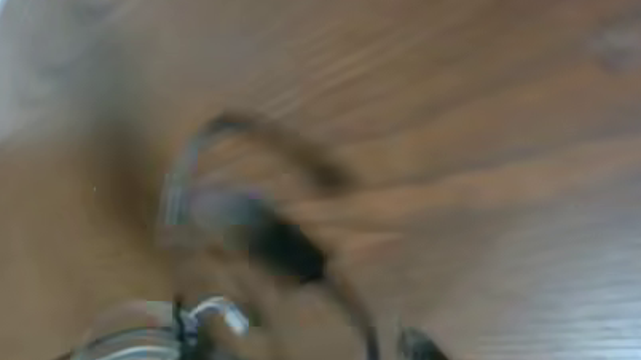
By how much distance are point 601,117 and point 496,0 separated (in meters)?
0.06

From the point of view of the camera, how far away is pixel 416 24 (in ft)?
0.72

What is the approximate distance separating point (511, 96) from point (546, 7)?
32 mm

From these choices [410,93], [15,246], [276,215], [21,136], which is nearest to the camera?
[410,93]

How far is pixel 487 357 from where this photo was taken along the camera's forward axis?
0.735 ft

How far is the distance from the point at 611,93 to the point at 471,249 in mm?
80

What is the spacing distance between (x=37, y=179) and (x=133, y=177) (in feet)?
0.76

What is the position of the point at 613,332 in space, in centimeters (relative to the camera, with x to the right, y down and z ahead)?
(10.5, 5.5, 18.8)

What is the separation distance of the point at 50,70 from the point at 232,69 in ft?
0.93

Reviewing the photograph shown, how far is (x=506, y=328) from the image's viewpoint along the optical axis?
21.6cm

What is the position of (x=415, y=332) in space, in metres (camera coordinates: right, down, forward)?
(0.045, 0.073, 0.248)

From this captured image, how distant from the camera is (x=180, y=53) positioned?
1.112ft

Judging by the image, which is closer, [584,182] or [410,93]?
[584,182]

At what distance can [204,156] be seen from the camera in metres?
0.34

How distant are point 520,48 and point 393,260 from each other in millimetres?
110

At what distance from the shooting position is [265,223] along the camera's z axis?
310mm

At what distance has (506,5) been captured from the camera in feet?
0.64

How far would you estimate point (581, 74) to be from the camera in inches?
7.16

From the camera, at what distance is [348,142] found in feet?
0.84

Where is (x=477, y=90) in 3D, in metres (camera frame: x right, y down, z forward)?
(0.061, -0.035, 0.208)

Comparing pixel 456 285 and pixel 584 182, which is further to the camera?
pixel 456 285

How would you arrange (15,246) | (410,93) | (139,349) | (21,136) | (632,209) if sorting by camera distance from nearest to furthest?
(632,209) → (410,93) → (139,349) → (21,136) → (15,246)

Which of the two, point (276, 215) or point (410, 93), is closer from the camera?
point (410, 93)
